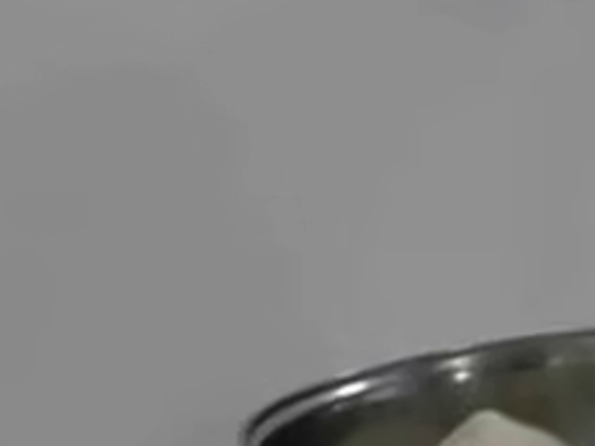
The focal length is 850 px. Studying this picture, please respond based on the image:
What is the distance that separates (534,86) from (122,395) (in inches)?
16.40

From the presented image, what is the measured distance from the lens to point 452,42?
73.8 centimetres

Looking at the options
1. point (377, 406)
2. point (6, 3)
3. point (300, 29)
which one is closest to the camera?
point (377, 406)

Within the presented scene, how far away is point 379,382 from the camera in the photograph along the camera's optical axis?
480 millimetres

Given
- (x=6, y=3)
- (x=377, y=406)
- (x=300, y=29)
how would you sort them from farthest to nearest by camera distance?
(x=300, y=29), (x=6, y=3), (x=377, y=406)

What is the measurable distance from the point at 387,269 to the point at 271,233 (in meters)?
0.100

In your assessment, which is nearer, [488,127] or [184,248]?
[184,248]

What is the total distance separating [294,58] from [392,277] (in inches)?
7.41

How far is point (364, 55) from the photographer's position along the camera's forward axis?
711mm

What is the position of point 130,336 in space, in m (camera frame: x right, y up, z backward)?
(-0.126, -0.085, -0.628)

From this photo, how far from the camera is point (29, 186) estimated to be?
1.994 feet

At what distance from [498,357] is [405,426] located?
7.0 centimetres

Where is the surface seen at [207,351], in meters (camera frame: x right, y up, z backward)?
(-0.070, -0.099, -0.650)

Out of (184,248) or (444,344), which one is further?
(444,344)

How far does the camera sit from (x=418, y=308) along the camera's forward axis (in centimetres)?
71.5

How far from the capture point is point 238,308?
66.1 centimetres

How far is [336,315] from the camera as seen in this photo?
27.15 inches

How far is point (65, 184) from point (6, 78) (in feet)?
0.290

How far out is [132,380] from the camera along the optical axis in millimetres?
627

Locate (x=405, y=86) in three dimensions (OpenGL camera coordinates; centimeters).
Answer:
(7.9, 10.5, -72.1)

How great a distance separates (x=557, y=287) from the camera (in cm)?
75.9

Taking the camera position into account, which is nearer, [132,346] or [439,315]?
[132,346]

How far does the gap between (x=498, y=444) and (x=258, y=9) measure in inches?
15.47
